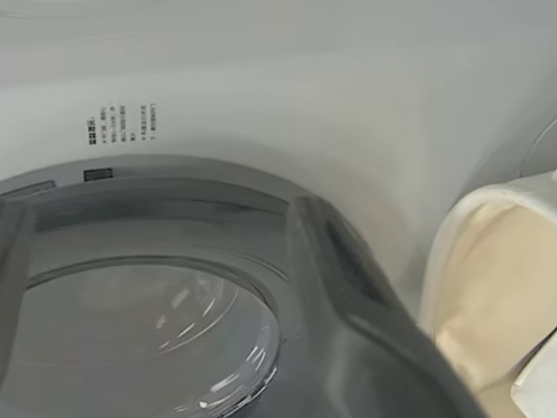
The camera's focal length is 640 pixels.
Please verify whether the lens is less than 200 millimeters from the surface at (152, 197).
no
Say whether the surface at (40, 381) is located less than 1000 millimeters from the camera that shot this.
yes
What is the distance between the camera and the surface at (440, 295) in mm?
606
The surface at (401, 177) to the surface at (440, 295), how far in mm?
134
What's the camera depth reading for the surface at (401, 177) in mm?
527
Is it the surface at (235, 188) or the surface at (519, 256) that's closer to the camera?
surface at (235, 188)
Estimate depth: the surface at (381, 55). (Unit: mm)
442
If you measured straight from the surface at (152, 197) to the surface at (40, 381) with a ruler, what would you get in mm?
339
